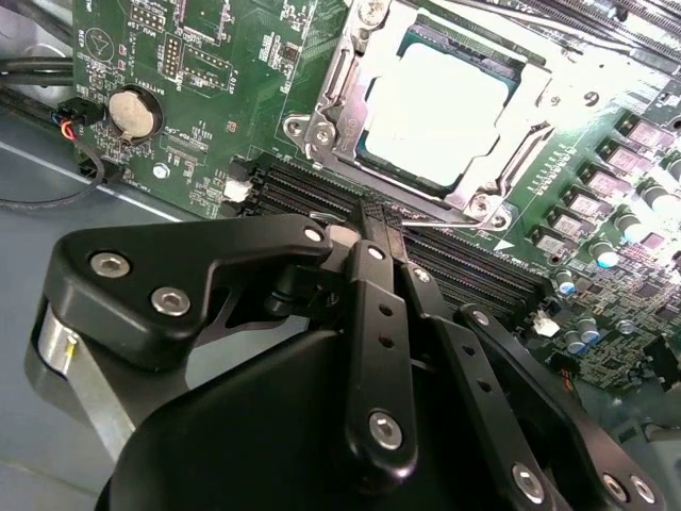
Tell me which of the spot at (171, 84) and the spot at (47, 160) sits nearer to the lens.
the spot at (171, 84)
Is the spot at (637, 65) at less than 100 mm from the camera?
no
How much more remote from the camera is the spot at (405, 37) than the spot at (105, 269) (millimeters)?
70 mm
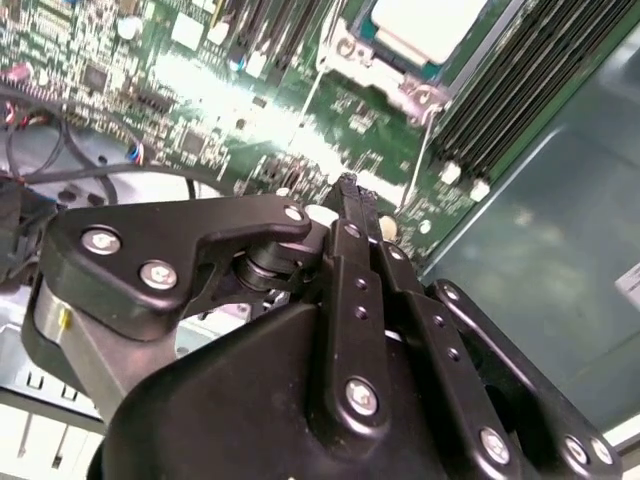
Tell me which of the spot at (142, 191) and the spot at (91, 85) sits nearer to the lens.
the spot at (91, 85)
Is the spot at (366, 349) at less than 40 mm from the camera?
no
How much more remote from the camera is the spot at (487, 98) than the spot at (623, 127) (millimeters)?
35 mm
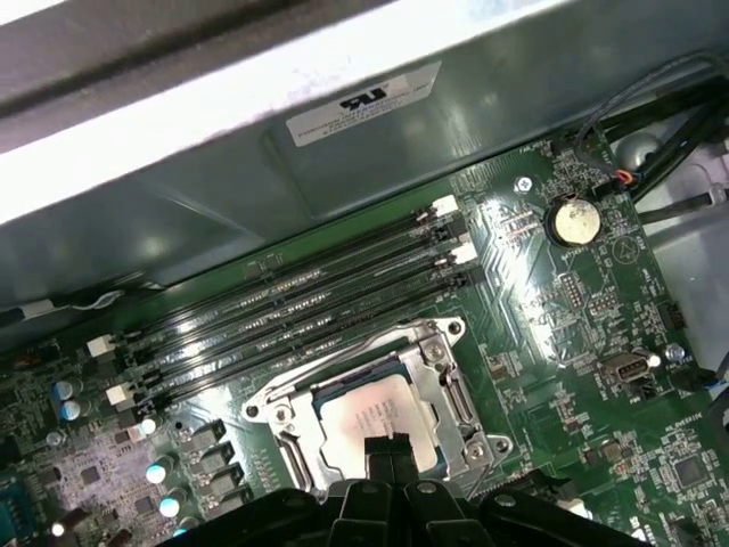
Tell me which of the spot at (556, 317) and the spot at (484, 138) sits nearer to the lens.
the spot at (484, 138)
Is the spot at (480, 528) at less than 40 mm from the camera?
no
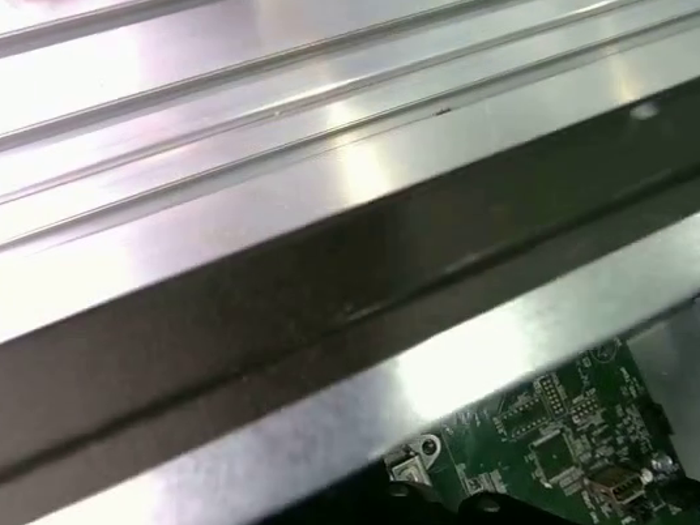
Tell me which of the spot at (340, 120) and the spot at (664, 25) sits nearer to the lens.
the spot at (340, 120)
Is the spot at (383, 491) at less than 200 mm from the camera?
yes
